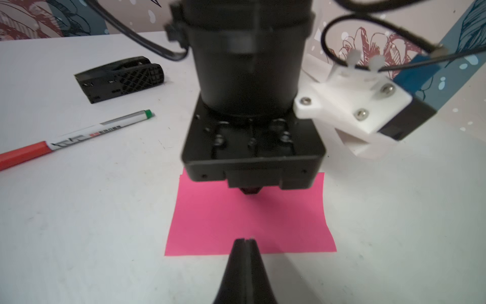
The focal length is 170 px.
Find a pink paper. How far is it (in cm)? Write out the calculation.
Pixel: (277, 216)
Opposite edges: (174, 213), (323, 210)
Size in the image = √((323 - 174)² + (213 - 210)²) = 149 px
True size ≈ 14.8 cm
Distance from the camera = focal length × true size / size in the image = 170 × 14.8 / 149 = 16.9 cm
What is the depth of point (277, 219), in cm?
16.4
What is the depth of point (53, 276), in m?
0.11
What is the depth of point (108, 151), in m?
0.18
